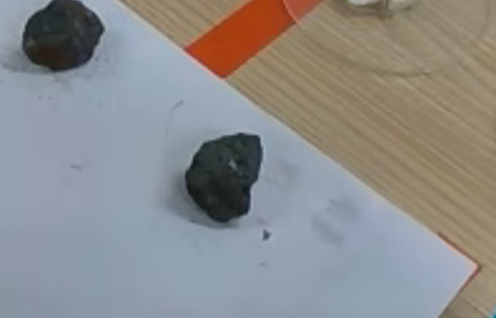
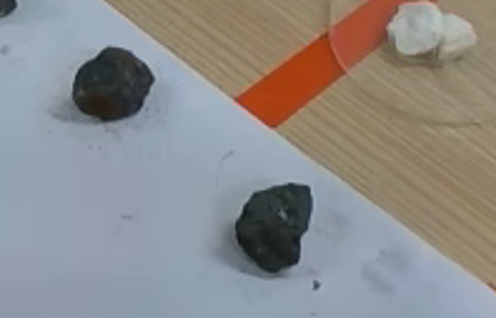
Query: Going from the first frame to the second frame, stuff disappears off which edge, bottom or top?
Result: Bottom
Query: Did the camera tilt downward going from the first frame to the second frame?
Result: No
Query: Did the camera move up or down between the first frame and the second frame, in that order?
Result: Up
